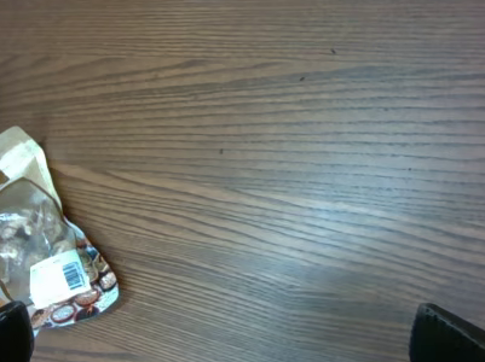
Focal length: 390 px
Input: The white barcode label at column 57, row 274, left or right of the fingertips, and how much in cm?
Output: left: 14.6 centimeters
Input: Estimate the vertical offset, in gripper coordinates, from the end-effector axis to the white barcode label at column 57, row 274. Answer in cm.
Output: down: 15.1 centimeters
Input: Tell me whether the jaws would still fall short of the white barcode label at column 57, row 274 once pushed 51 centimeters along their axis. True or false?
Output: false
